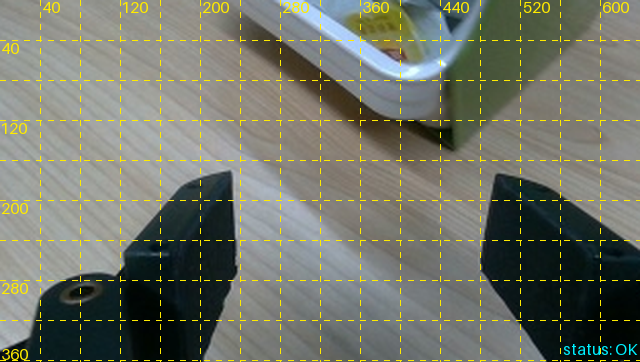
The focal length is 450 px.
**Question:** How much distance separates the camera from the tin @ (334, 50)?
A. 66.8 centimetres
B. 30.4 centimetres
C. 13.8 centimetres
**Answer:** C

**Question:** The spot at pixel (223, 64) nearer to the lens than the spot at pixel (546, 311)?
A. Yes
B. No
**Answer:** B

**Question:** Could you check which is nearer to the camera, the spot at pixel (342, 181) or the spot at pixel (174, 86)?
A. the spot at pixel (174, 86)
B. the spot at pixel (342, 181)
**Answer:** B

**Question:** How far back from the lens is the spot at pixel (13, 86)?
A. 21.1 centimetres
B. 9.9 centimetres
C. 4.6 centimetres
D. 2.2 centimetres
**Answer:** A

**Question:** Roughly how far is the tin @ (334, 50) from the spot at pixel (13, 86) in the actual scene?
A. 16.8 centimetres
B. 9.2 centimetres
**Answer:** A

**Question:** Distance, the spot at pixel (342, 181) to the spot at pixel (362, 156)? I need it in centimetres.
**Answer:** 1.5 centimetres

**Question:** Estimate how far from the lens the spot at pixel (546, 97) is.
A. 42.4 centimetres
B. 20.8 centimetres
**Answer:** B

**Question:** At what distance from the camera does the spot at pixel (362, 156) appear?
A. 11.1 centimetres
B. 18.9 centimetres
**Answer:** B

